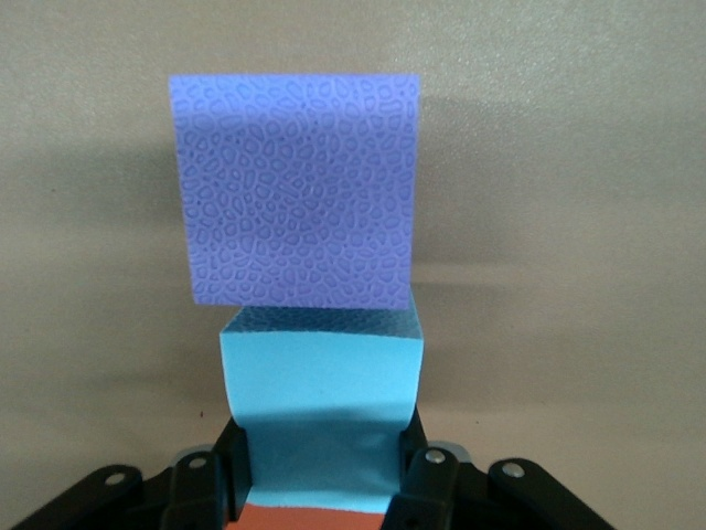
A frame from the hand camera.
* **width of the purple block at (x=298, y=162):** 56 mm.
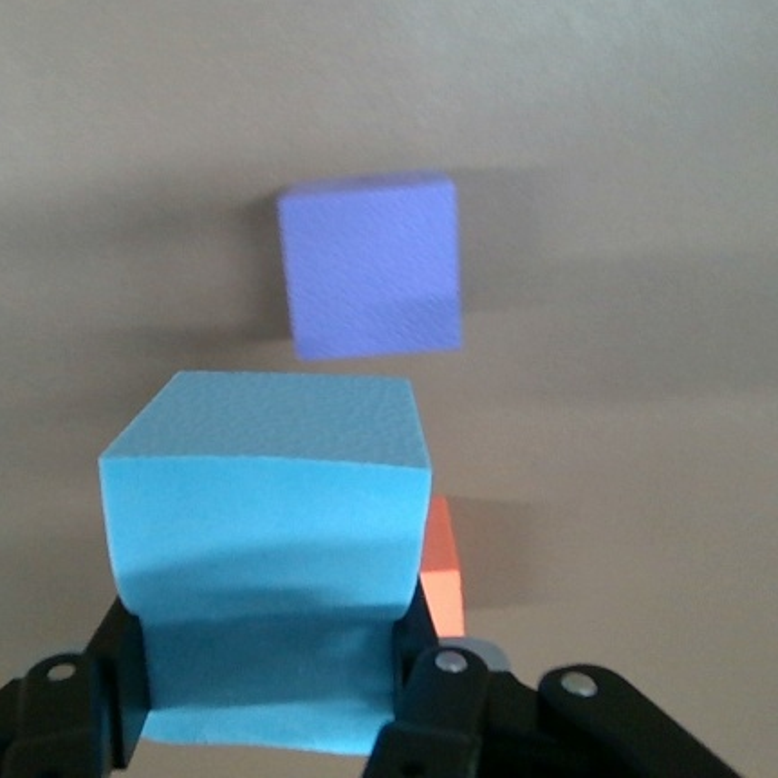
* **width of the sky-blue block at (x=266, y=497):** 56 mm.
